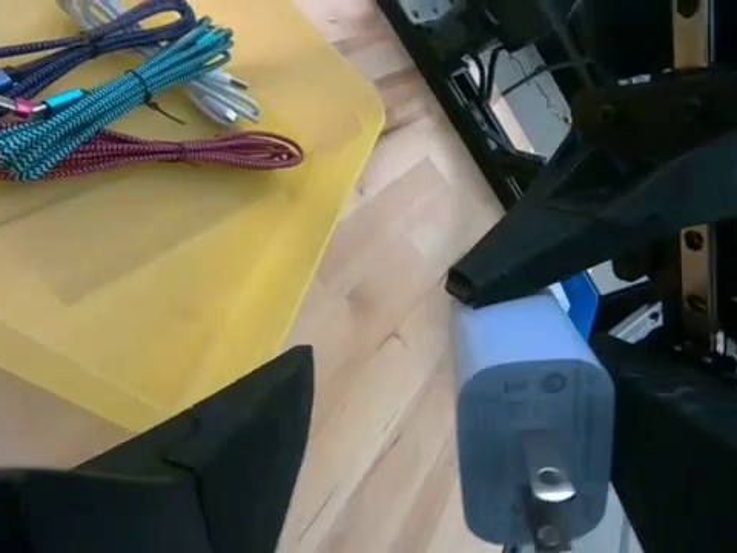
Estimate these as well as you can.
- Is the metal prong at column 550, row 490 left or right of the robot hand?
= right
